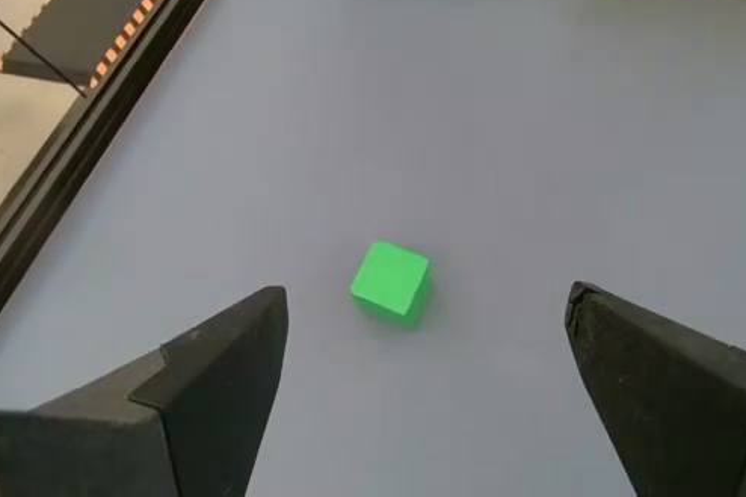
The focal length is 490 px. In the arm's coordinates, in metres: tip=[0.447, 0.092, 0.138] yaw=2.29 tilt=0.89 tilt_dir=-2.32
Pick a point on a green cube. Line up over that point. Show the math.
Green cube: pixel (388, 283)
Where the gripper would land: (443, 421)
Gap right in the picture ≈ -0.021 m
Gap up in the picture ≈ 0.057 m
Picture right, in the arm's axes = (cos(yaw), sin(yaw)) = (cos(2.29), sin(2.29)) = (-0.659, 0.752)
Picture up, in the arm's axes = (-sin(yaw), cos(yaw)) = (-0.752, -0.659)
Move = gap right × picture right + gap up × picture up = -0.021 × (-0.659, 0.752) + 0.057 × (-0.752, -0.659) = (-0.029, -0.053) m
Target = tip + move = (0.447, 0.092) + (-0.029, -0.053) = (0.418, 0.039) m
Length of the move = √((-0.029)² + (-0.053)²) = 0.060 m
Lined up already (within 0.02 m)? 0.060 ≥ 0.02, so no
